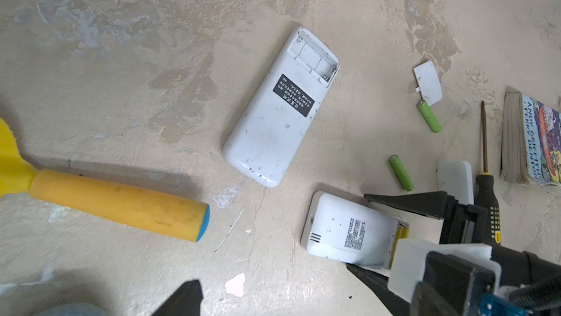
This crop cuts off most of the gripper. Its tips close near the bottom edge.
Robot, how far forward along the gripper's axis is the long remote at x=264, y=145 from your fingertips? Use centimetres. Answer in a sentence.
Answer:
For the fingertips to be even with the long remote at x=264, y=145, the arm must advance 13.3 centimetres.
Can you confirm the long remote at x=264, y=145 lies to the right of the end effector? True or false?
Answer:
false
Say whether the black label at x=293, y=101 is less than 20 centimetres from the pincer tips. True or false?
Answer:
true
